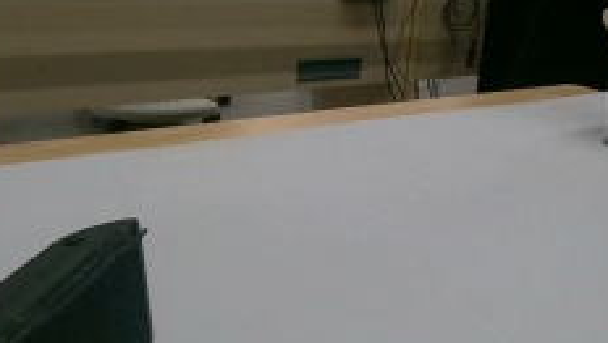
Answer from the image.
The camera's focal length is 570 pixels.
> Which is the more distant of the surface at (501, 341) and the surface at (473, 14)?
The farther one is the surface at (473, 14).
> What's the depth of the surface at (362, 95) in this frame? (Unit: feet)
About 5.9ft.
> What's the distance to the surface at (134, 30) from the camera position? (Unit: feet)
The depth is 4.6ft.
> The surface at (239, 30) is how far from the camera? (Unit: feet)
Close to 5.0ft.
